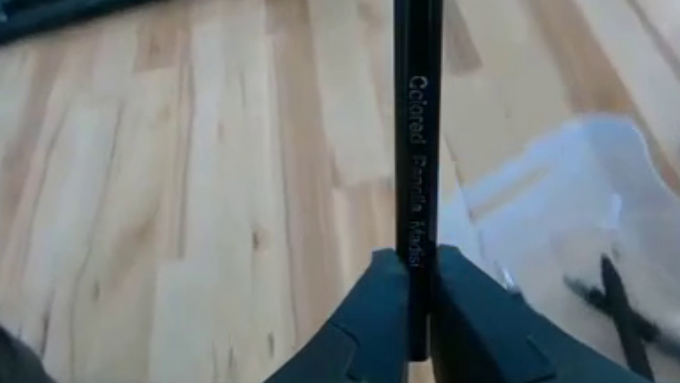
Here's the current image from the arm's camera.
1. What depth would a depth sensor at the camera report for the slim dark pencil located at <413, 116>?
roughly 8.8 cm
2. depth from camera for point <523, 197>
roughly 37.2 cm
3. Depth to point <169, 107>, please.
roughly 50.6 cm
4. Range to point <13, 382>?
roughly 28.2 cm
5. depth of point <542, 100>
roughly 41.3 cm
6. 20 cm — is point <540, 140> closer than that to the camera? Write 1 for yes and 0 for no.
0
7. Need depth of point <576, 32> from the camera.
roughly 44.2 cm
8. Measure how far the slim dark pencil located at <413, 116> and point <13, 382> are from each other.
roughly 27.7 cm
